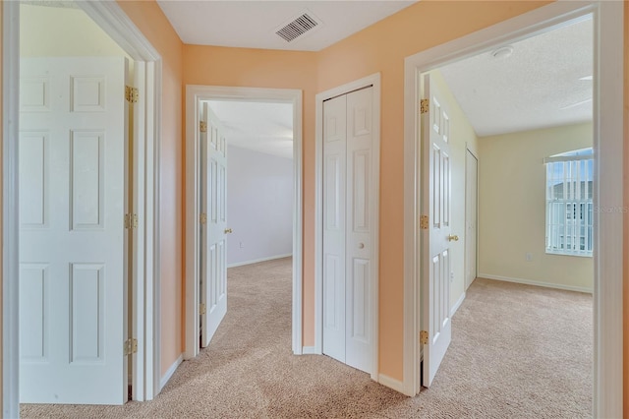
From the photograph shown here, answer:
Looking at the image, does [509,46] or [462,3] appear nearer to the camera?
[462,3]

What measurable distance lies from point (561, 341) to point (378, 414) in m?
2.11

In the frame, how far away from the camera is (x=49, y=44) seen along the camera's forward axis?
61.5 inches

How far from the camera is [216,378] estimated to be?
6.05 ft

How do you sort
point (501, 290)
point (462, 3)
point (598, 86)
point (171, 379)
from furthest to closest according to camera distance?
point (501, 290) → point (171, 379) → point (462, 3) → point (598, 86)

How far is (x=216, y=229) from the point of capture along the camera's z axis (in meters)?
2.51

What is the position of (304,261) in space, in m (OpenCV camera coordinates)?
(-0.08, 0.42, 2.16)

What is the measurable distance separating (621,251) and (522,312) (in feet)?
8.68

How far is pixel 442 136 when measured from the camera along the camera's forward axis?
6.80 feet

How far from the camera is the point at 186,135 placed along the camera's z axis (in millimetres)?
2033

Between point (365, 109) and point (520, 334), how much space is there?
8.61 ft

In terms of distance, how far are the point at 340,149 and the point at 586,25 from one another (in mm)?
1843

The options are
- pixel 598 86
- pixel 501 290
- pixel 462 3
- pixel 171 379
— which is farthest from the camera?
pixel 501 290

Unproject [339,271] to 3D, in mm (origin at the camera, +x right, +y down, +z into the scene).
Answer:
(196, 487, 2047)

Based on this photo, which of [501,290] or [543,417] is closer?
[543,417]

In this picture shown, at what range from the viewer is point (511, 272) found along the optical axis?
4.48 metres

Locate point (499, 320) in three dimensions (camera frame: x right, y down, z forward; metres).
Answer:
(2.04, 1.22, 2.89)

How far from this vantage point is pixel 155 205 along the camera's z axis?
164 centimetres

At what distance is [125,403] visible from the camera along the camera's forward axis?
159 cm

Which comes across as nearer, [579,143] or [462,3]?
[462,3]

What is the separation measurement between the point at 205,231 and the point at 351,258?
1.23 metres

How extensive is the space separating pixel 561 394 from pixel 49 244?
3341mm

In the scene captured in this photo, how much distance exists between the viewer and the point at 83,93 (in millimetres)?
1564
